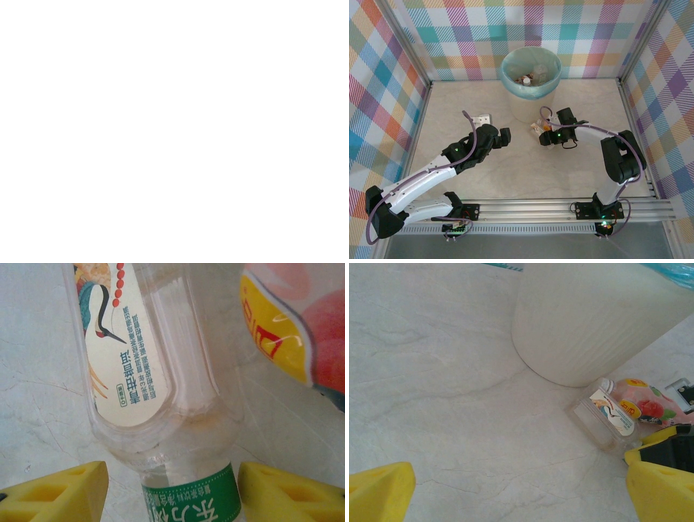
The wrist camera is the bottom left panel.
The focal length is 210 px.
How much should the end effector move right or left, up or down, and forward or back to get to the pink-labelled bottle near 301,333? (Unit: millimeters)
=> 32 to the right, 62 up, 13 back
